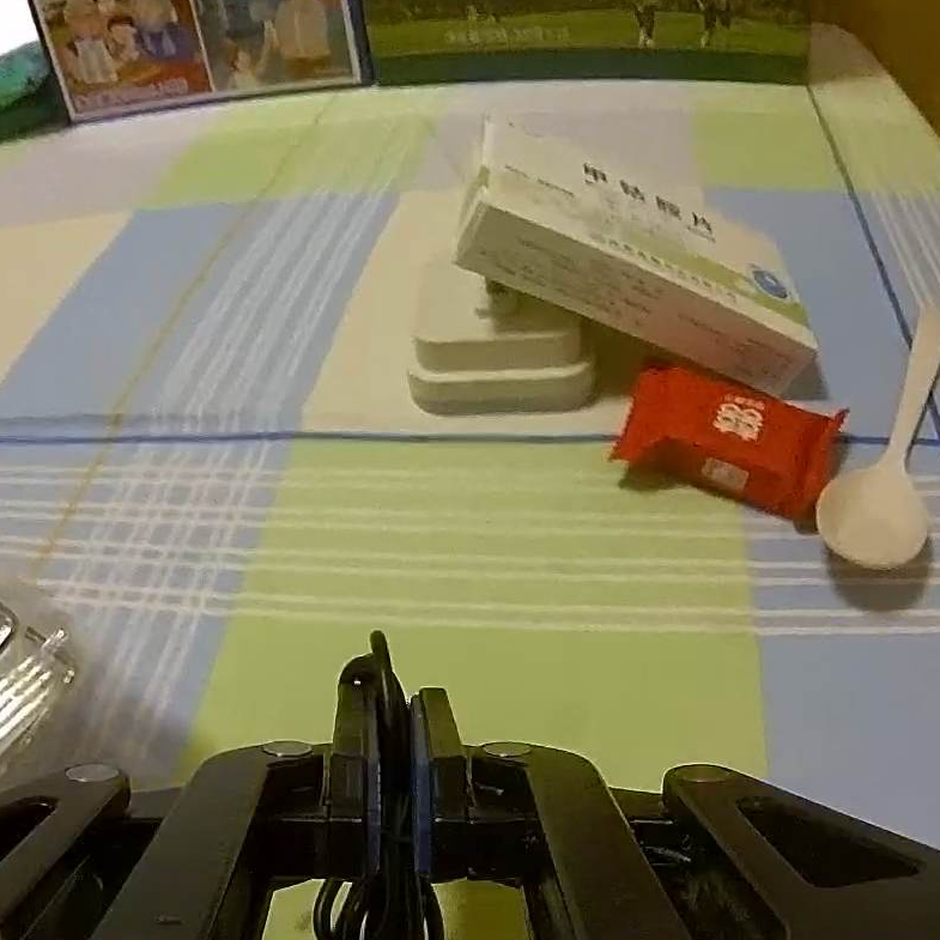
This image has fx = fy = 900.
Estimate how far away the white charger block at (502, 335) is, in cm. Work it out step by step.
Real size ≈ 5.6 cm
Edges: (413, 335), (583, 335)
Size in the image = 583 - 413 = 170 px
Distance from the camera = focal length · real size / size in the image = 900 · 5.6 / 170 = 29.6 cm
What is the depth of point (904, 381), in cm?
27.7
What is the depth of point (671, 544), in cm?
25.4
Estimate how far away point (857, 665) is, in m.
0.214
